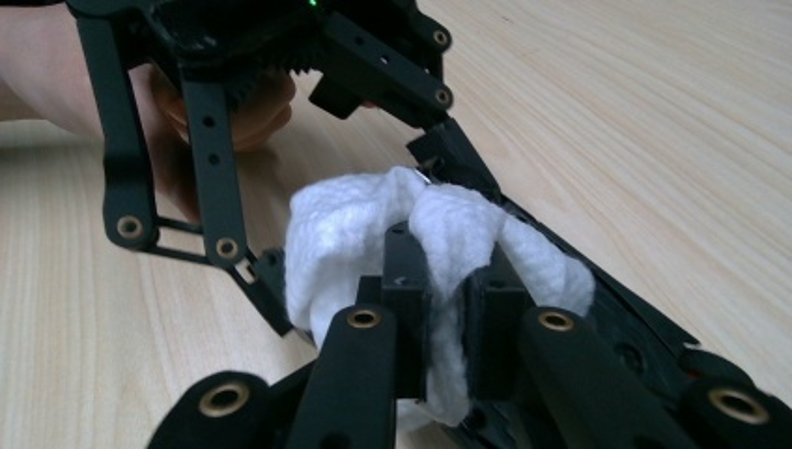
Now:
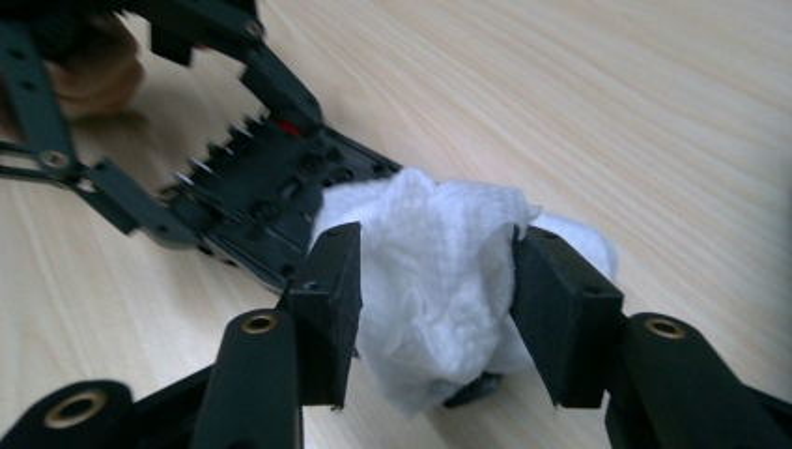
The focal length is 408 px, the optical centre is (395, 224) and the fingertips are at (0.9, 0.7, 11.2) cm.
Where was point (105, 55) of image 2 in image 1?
[267, 101]
